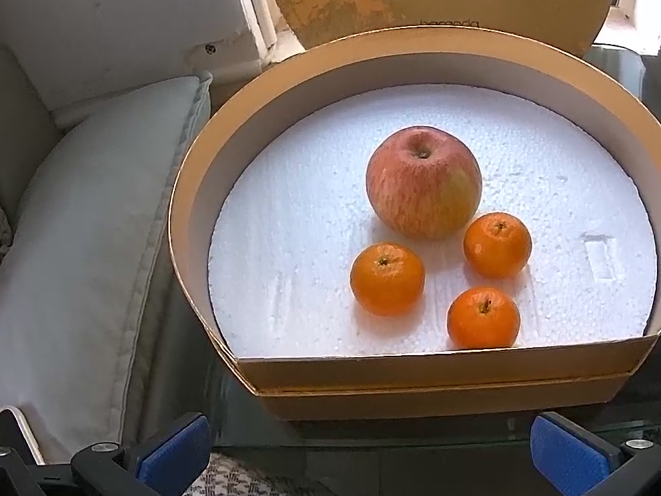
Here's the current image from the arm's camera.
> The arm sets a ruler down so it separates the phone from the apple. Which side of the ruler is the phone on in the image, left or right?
left
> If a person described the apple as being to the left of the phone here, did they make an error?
yes
